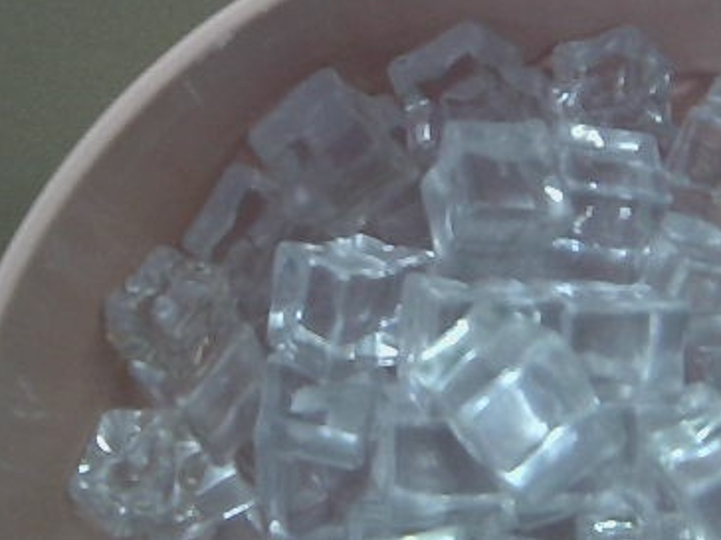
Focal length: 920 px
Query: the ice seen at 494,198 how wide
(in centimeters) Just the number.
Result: 2.6
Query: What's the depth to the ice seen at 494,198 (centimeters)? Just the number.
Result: 17.2
